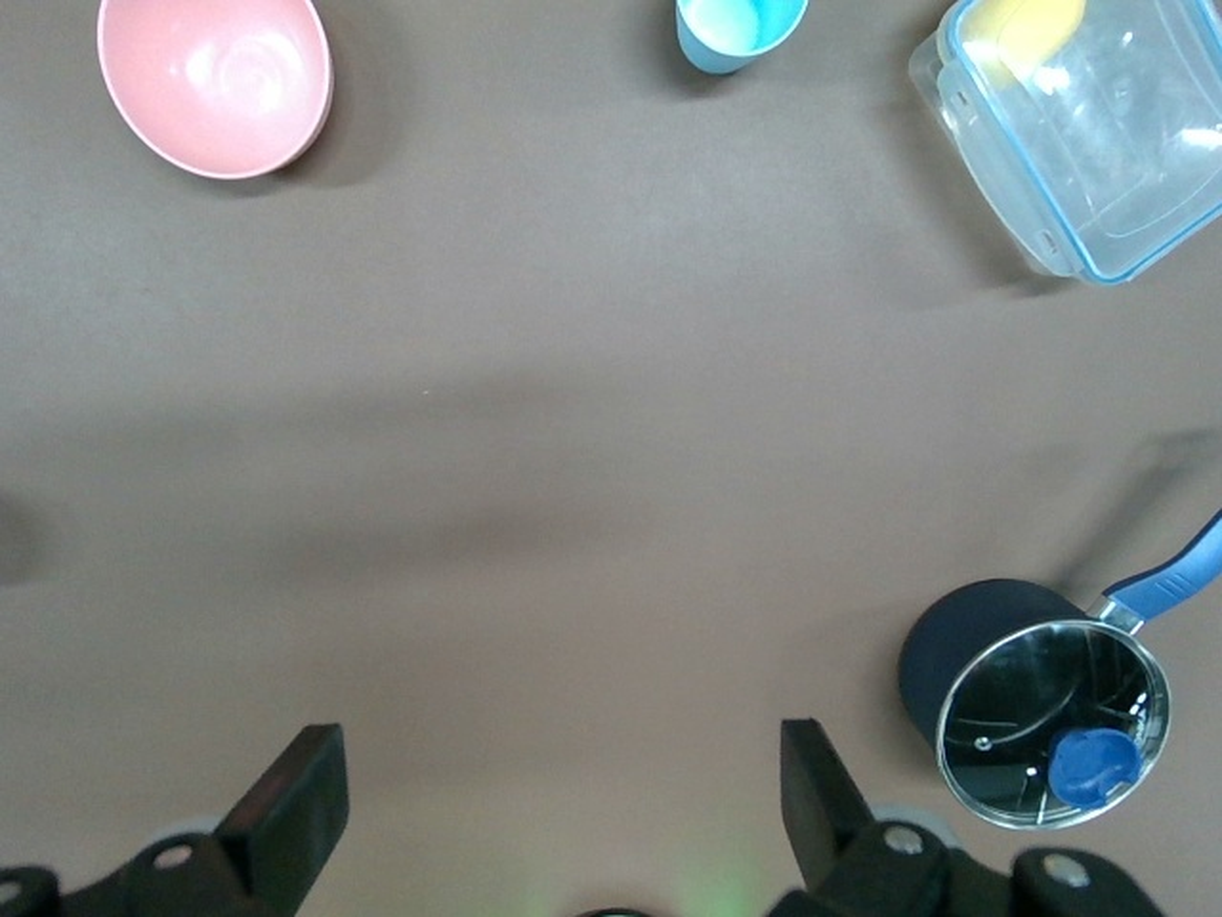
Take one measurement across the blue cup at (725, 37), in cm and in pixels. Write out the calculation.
Actual size ≈ 6.6 cm
Edges: (678, 37), (787, 37)
Apparent size = 787 - 678 = 109 px
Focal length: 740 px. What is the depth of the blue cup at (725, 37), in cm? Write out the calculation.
Distance from the camera = focal length · actual size / apparent size = 740 · 6.6 / 109 = 44.8 cm
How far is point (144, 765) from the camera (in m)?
0.619
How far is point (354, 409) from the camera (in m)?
0.549
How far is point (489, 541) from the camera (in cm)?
57.6
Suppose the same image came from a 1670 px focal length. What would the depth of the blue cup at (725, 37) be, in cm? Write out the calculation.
Distance from the camera = focal length · actual size / apparent size = 1670 · 6.6 / 109 = 101.1 cm
